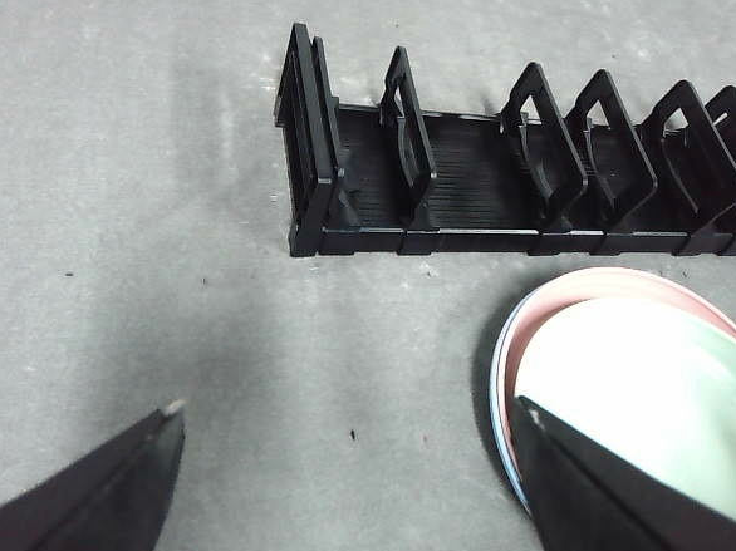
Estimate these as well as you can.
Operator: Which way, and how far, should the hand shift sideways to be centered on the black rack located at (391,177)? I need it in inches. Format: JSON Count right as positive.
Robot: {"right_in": 1.1}
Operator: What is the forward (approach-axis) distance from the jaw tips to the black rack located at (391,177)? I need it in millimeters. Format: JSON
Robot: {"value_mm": 293}
